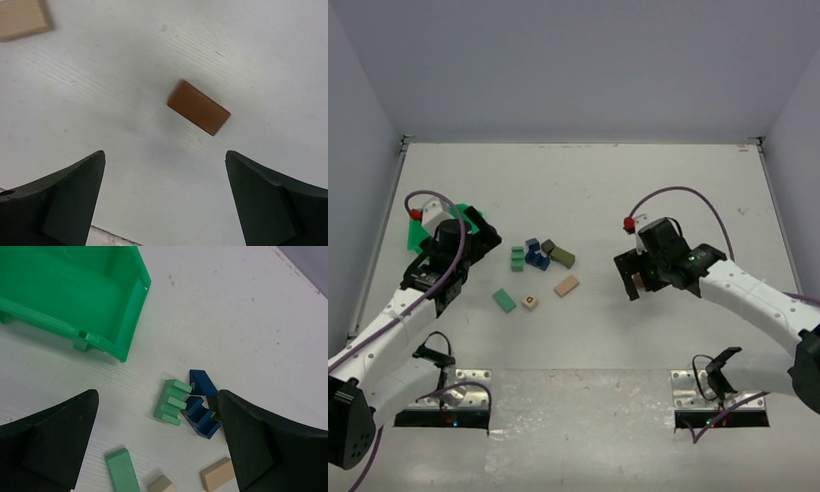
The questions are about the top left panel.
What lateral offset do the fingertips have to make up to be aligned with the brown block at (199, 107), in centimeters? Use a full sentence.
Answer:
Measured left/right from the fingertips, the brown block at (199, 107) sits 3.1 centimeters to the right.
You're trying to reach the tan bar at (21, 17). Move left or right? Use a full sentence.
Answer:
The tan bar at (21, 17) is positioned to the gripper's left.
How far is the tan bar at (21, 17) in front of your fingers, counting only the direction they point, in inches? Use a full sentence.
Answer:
The approach-axis offset between the TCP and the tan bar at (21, 17) is 4.5 inches.
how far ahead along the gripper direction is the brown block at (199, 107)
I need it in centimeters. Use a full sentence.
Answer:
The forward distance from the fingertips along the approach axis to the brown block at (199, 107) is 5.4 centimeters.
